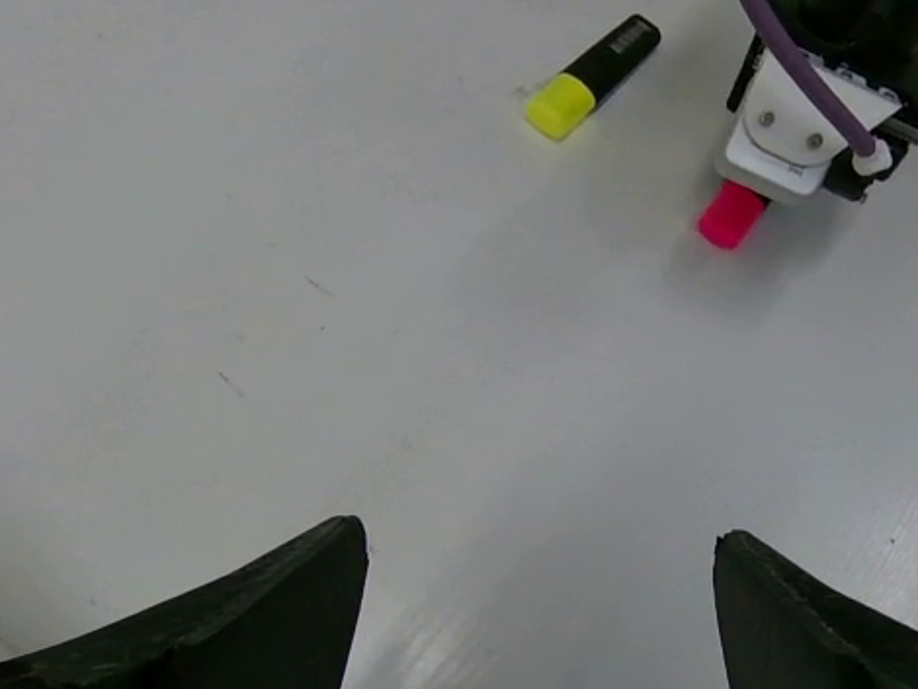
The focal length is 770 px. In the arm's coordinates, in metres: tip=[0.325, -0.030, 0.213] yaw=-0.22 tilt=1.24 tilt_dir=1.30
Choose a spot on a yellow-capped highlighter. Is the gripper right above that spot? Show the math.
Yellow-capped highlighter: at (581, 88)
Where the gripper would land: (486, 651)
Error right in the picture ≈ 0.039 m
Error up in the picture ≈ 0.304 m
Picture right, in the arm's axes = (cos(yaw), sin(yaw)) = (cos(-0.22), sin(-0.22)) = (0.976, -0.218)
Picture up, in the arm's axes = (-sin(yaw), cos(yaw)) = (0.218, 0.976)
Move = error right × picture right + error up × picture up = 0.039 × (0.976, -0.218) + 0.304 × (0.218, 0.976) = (0.104, 0.288) m
Goal = tip + move = (0.325, -0.030) + (0.104, 0.288) = (0.429, 0.258) m
Length of the move = √(0.104² + 0.288²) = 0.306 m
Lined up (within 0.02 m)? 0.306 ≥ 0.02, so no
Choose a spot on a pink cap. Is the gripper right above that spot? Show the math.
Pink cap: at (737, 207)
Where the gripper would land: (486, 651)
Error right in the picture ≈ 0.124 m
Error up in the picture ≈ 0.234 m
Picture right, in the arm's axes = (cos(yaw), sin(yaw)) = (cos(-0.22), sin(-0.22)) = (0.976, -0.218)
Picture up, in the arm's axes = (-sin(yaw), cos(yaw)) = (0.218, 0.976)
Move = error right × picture right + error up × picture up = 0.124 × (0.976, -0.218) + 0.234 × (0.218, 0.976) = (0.172, 0.201) m
Goal = tip + move = (0.325, -0.030) + (0.172, 0.201) = (0.497, 0.171) m
Length of the move = √(0.172² + 0.201²) = 0.265 m
Lined up (within 0.02 m)? 0.265 ≥ 0.02, so no
